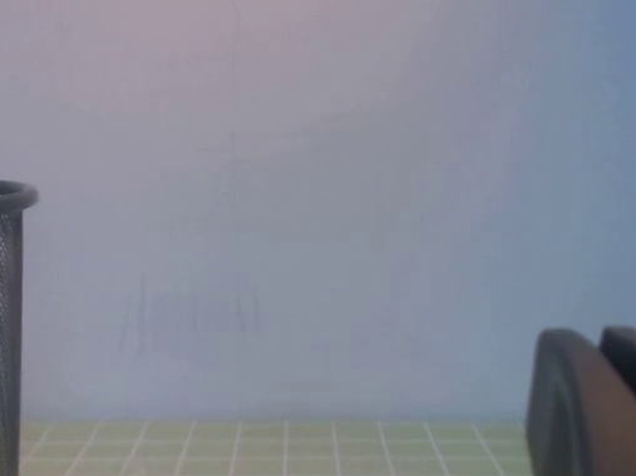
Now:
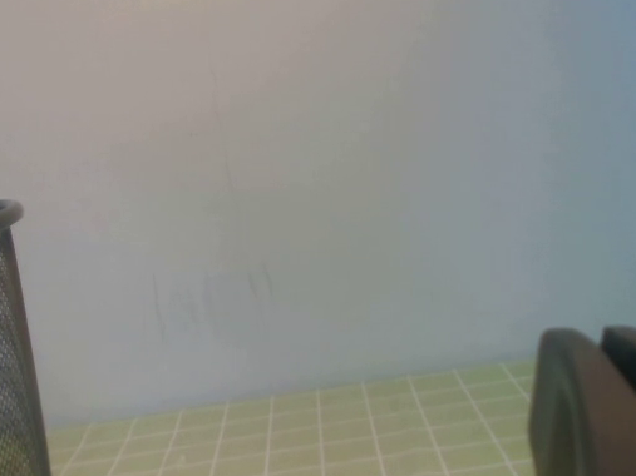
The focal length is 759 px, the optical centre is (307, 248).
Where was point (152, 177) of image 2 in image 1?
[158, 184]
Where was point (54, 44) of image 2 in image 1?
[84, 39]
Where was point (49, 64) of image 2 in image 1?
[76, 58]
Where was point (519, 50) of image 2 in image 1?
[536, 119]
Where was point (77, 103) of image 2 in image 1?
[96, 100]
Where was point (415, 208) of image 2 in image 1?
[412, 255]
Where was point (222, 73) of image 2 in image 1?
[245, 94]
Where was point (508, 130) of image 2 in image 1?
[514, 194]
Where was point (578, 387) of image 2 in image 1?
on the gripper
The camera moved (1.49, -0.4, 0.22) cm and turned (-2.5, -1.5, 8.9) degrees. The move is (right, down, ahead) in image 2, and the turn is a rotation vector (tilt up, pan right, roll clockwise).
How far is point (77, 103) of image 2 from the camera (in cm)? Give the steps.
In image 1: (96, 100)
Lens distortion: small
Corrected for the turn = (96, 100) rotated by (2.5, 1.5, -8.9) degrees = (93, 100)
Disparity in x = 93 - 77 = 16 px
Pixels from centre = 93 - 307 = -214 px
Depth = (focal length * move right - pixels from centre * move ahead) / disparity = (759 * 1.49 - (-214) * 0.22) / 16 = (1130.91 - (-47.08)) / 16 = 1177.99 / 16 = 73.6 cm
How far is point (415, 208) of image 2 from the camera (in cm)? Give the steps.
In image 1: (412, 255)
Lens distortion: small
Corrected for the turn = (412, 255) rotated by (2.5, 1.5, -8.9) degrees = (430, 204)
Disparity in x = 430 - 415 = 15 px
Pixels from centre = 430 - 307 = 123 px
Depth = (focal length * move right - pixels from centre * move ahead) / disparity = (759 * 1.49 - 123 * 0.22) / 15 = (1130.91 - 27.06) / 15 = 1103.85 / 15 = 73.6 cm
